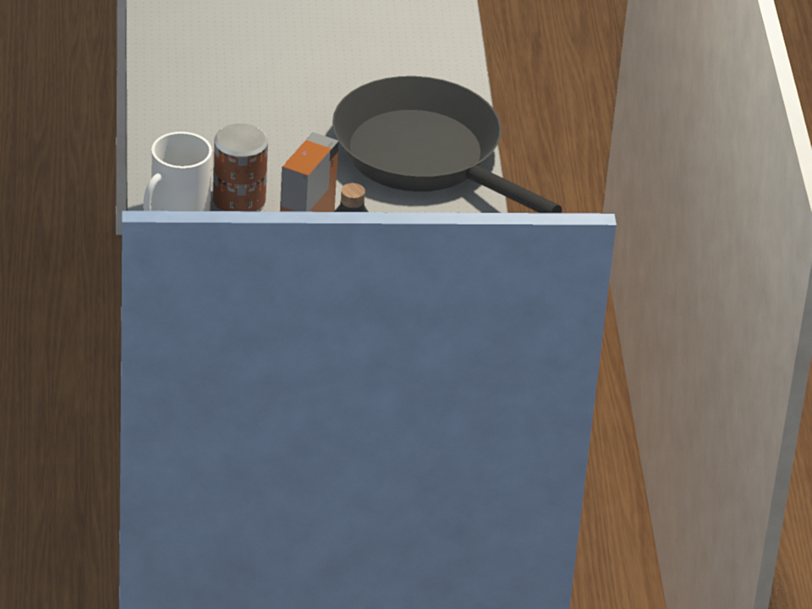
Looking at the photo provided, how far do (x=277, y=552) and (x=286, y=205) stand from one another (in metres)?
0.641

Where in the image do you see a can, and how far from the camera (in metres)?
(240, 168), 4.738 metres

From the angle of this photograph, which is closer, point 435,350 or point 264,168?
point 435,350

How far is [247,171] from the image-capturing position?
186.72 inches

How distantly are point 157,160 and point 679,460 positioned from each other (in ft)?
3.420

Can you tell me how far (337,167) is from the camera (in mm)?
4684

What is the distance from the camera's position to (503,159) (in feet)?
20.586

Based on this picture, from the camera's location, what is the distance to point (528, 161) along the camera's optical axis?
247.04 inches

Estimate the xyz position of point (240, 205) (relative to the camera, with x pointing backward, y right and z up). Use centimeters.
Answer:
(-477.9, -22.8, 13.6)

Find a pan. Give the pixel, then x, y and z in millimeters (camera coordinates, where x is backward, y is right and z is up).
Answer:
[425, 137], at (-4954, 27, 239)

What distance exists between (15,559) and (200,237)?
1.657 meters

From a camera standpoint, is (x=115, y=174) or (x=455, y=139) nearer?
(x=455, y=139)

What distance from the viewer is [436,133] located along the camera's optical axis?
4.963 m

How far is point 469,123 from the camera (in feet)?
16.325

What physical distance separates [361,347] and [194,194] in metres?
0.818

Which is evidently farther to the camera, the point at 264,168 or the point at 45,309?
the point at 45,309

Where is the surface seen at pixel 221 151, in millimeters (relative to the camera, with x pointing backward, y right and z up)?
(-4733, -252, 208)

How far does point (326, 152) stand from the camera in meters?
4.634

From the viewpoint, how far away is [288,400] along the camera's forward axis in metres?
4.014
